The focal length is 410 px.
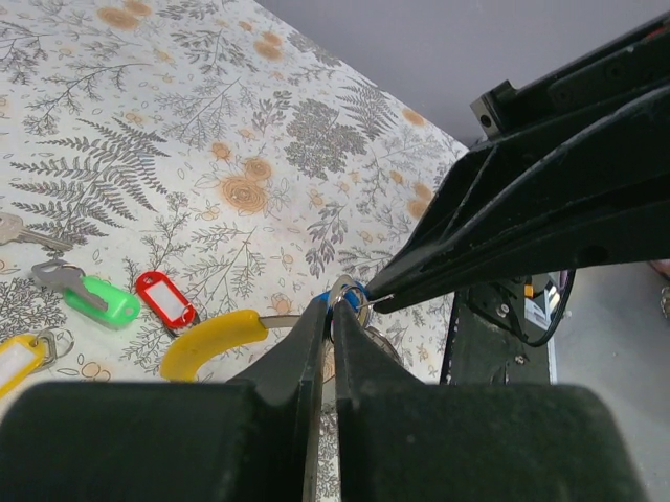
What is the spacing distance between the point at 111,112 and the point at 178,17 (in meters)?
0.22

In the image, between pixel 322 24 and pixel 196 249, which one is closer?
pixel 196 249

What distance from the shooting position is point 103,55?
0.40 metres

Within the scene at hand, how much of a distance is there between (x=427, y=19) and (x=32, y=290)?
0.62 meters

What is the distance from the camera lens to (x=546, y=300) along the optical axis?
500 millimetres

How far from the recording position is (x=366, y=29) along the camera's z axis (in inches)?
25.29

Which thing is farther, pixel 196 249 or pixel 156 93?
pixel 156 93

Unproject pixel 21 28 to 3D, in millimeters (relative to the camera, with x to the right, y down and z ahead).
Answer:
(-288, -207, 368)

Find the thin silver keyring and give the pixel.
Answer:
(348,286)

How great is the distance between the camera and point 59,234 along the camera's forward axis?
275 millimetres

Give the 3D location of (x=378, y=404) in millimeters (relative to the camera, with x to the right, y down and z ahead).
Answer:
(4, 13, 35)

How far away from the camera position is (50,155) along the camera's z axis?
1.007 feet

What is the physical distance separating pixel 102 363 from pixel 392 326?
22.5 cm

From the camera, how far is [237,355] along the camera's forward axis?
28.4 cm

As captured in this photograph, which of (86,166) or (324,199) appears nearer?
(86,166)

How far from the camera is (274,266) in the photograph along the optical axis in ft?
1.12

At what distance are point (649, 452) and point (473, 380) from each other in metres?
0.23

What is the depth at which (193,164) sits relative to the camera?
1.204ft
